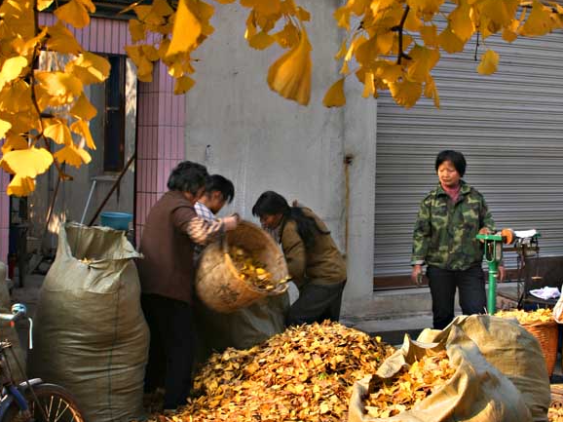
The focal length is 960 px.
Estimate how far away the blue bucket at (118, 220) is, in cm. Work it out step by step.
Endpoints: (99, 217), (132, 223)
Actual size ≈ 25.3 cm
Apparent size = √((132 − 99)² + (223 − 217)²) = 34 px
Distance from the camera = focal length × actual size / apparent size = 960 × 25.3 / 34 = 714.4 cm
